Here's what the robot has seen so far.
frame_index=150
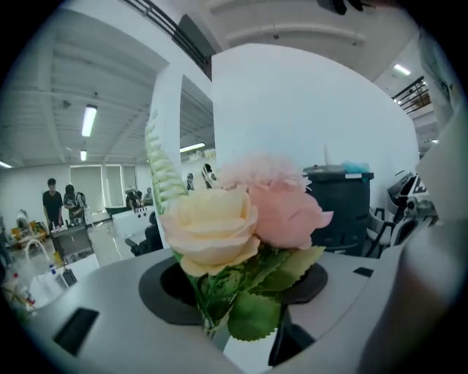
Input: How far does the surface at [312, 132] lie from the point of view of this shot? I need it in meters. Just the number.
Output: 1.17
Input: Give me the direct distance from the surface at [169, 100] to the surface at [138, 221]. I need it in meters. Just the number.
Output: 3.47
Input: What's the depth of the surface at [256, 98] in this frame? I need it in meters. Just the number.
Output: 1.40
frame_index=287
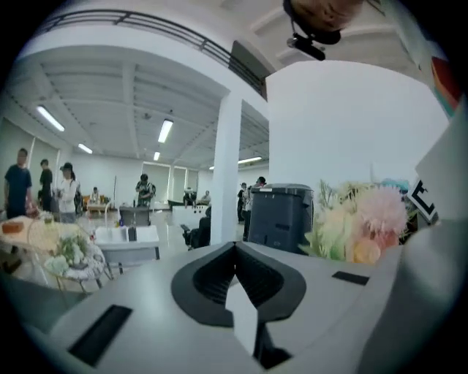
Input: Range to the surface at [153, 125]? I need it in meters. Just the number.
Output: 2.31
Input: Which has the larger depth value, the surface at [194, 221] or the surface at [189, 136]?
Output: surface at [194, 221]
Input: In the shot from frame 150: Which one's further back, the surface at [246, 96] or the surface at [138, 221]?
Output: surface at [138, 221]
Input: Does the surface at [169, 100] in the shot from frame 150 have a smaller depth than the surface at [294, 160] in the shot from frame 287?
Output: yes
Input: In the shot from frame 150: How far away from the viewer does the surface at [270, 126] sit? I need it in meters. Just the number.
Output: 1.41
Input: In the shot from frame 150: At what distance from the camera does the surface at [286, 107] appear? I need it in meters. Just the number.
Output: 1.28
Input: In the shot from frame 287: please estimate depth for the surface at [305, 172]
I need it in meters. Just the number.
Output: 1.45
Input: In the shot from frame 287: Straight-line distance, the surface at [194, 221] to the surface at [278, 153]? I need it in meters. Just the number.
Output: 3.53
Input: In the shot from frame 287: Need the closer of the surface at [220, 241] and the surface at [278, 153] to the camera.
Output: surface at [220, 241]
